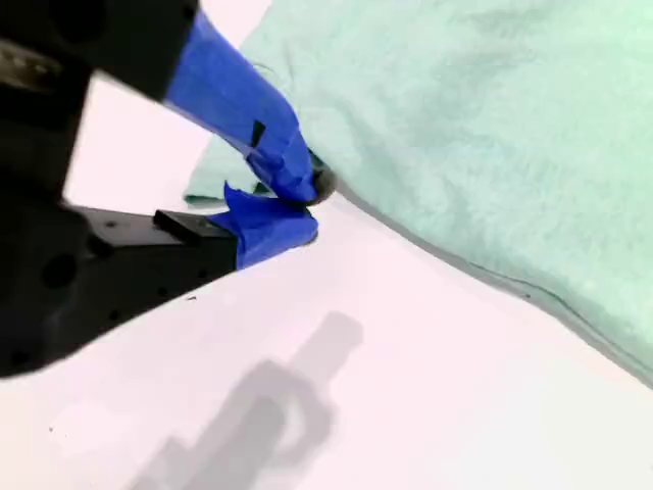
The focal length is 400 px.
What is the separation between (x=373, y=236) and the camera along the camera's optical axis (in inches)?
6.53

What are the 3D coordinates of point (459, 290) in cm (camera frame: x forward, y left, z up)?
(14.1, -4.6, -1.4)

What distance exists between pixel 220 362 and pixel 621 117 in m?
0.174

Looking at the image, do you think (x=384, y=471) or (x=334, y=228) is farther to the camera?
(x=334, y=228)

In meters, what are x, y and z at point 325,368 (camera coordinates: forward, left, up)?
(0.147, 0.001, -0.043)

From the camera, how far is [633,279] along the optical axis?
11.5 cm

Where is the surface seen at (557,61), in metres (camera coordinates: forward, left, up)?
(0.155, -0.089, 0.073)

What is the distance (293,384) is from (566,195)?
115 millimetres

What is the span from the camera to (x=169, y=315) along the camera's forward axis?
188 millimetres

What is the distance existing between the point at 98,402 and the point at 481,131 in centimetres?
20.2

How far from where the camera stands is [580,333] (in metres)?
0.119

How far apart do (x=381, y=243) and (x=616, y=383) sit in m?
0.088

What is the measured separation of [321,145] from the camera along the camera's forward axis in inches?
7.47

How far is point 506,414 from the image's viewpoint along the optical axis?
117 mm

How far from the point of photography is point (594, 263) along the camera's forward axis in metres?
0.120

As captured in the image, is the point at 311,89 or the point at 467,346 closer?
the point at 467,346

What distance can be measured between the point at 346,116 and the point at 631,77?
0.111m

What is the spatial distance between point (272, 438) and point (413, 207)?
3.93 inches

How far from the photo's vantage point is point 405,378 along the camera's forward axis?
0.439 ft

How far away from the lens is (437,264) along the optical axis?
0.149 metres
